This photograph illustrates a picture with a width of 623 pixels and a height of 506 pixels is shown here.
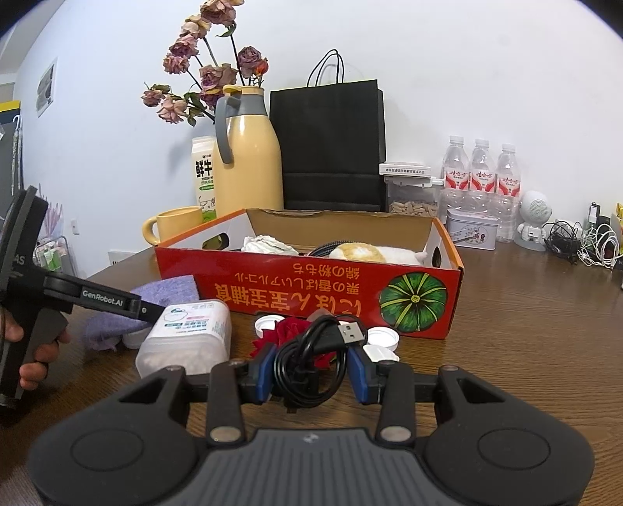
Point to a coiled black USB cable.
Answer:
[312,350]

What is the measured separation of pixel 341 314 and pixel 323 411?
0.326ft

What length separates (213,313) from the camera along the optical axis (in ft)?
0.721

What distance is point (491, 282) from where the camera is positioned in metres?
0.360

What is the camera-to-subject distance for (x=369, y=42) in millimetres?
511

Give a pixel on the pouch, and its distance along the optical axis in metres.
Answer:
(164,290), 0.278 metres

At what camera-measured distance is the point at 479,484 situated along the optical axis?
3.6 centimetres

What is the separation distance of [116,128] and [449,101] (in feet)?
3.897

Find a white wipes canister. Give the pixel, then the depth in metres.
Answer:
[187, 335], 0.191 metres

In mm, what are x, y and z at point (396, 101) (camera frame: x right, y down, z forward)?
(197, -419, 561)

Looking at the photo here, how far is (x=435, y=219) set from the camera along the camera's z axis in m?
0.398

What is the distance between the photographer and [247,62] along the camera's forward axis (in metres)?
0.459

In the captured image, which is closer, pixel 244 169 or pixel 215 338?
pixel 215 338

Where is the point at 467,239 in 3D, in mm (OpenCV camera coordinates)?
(305, -81, 504)

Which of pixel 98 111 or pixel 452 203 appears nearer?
pixel 452 203

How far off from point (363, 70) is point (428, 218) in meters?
0.435

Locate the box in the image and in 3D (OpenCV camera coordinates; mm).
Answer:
(312, 284), at (0, 4, 260)

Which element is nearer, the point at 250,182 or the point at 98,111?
the point at 250,182

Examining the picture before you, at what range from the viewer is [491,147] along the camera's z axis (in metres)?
0.523

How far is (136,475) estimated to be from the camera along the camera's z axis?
37mm
